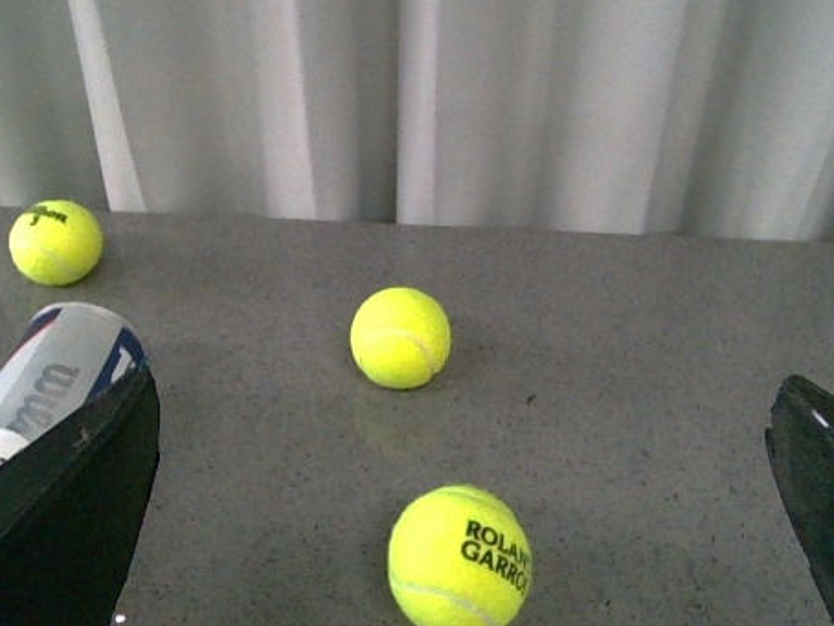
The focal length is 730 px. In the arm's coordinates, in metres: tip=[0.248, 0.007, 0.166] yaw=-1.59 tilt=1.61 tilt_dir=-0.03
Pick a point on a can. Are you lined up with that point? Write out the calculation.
Can: pixel (17, 410)
Spot straight below the gripper: below the picture
Offset right in the picture ~ -0.184 m
Offset up in the picture ~ 0.179 m
Picture right, in the arm's axes = (cos(yaw), sin(yaw)) = (cos(-1.59), sin(-1.59)) = (-0.019, -1.000)
Picture up, in the arm's axes = (-sin(yaw), cos(yaw)) = (1.000, -0.019)
Move = offset right * picture right + offset up * picture up = -0.184 * (-0.019, -1.000) + 0.179 * (1.000, -0.019) = (0.182, 0.181) m
Goal = tip + move = (0.248, 0.007) + (0.182, 0.181) = (0.430, 0.188) m
Length of the move = sqrt(0.182**2 + 0.181**2) = 0.257 m
Lined up (within 0.02 m)? 0.257 >= 0.02, so no
